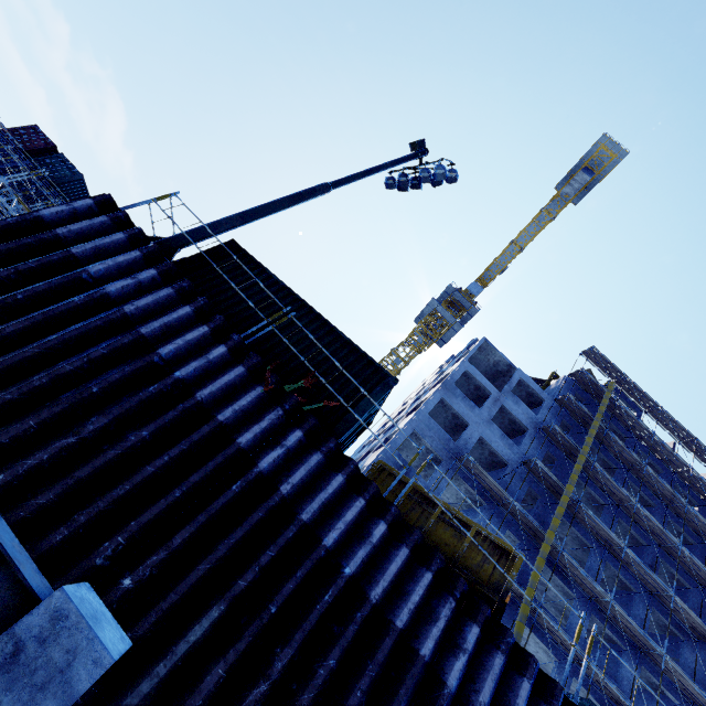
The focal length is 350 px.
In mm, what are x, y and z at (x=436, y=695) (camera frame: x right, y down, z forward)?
(1132, 4654, 4797)

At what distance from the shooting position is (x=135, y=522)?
461 cm

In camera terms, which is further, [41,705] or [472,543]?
[472,543]

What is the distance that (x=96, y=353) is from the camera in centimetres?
546

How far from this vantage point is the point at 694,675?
74.7 ft

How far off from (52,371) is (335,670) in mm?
5715

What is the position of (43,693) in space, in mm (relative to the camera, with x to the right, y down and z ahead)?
(-1852, 2037, 2113)

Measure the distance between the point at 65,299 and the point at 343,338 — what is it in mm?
5392

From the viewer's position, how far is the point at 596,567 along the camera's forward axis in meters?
24.5

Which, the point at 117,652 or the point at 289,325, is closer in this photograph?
the point at 117,652

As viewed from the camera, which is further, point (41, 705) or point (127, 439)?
point (127, 439)

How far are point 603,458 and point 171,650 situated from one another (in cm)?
3547

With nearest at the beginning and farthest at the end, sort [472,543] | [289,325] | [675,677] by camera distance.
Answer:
[472,543] < [289,325] < [675,677]

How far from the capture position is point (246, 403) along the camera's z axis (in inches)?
231

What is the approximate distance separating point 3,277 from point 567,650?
29841 millimetres

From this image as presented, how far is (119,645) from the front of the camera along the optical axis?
8.23ft

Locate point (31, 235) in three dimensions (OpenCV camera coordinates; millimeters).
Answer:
(-5644, -2062, 6195)

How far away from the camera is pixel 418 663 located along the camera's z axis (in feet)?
16.0

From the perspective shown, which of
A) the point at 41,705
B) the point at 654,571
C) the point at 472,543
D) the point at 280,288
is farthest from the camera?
the point at 654,571

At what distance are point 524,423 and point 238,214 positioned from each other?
27.7 meters

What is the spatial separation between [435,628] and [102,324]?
6.94m

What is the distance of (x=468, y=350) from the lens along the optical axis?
110 feet

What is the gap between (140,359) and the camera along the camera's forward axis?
18.5 feet
